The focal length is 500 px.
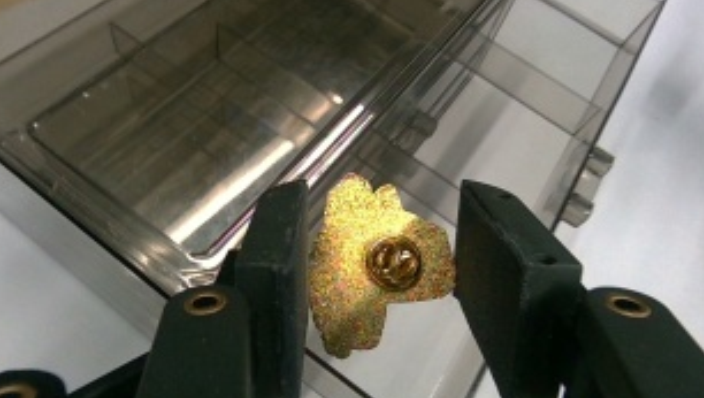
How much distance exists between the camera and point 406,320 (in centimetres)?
22.7

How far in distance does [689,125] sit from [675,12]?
12.0cm

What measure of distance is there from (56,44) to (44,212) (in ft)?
0.300

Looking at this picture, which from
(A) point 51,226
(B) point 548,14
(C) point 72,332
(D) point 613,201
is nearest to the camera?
(A) point 51,226

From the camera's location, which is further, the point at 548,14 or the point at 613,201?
the point at 613,201

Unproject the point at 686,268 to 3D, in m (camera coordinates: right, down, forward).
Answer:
(0.180, 0.037, 0.272)

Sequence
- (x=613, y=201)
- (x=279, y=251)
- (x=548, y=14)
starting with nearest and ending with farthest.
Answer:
(x=279, y=251) < (x=548, y=14) < (x=613, y=201)

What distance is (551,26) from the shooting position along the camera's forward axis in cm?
25.2

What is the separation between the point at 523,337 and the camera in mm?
75

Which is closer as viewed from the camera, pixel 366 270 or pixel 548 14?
pixel 366 270

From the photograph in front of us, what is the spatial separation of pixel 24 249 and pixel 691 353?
0.767 ft

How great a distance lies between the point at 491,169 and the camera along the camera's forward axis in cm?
28.0

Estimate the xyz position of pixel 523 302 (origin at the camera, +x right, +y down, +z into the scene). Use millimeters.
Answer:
(25, 15, 73)

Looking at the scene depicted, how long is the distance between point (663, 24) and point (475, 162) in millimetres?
227

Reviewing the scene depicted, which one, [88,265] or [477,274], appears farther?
[88,265]

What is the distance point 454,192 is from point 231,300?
0.211 meters

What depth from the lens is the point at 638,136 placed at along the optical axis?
0.315m

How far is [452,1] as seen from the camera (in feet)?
0.610

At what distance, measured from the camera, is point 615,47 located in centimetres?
23.8

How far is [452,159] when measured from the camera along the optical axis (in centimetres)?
27.8

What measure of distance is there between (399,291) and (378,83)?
8.5 cm

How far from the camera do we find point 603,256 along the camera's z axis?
0.265 m

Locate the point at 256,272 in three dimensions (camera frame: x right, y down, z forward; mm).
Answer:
(-14, 11, 72)
